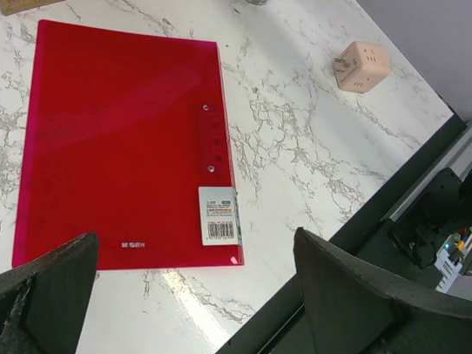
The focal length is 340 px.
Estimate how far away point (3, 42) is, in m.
0.402
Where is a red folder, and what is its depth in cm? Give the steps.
Position in the image: (126, 139)
Opposite edges: (25, 143), (229, 149)
Size in the image = √((229 − 25)² + (149 − 143)²) = 204 px
True size ≈ 23.7 cm
Depth = focal length × true size ÷ size in the image = 340 × 23.7 ÷ 204 = 39.5 cm
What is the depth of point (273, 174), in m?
0.458
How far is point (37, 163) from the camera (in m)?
0.365
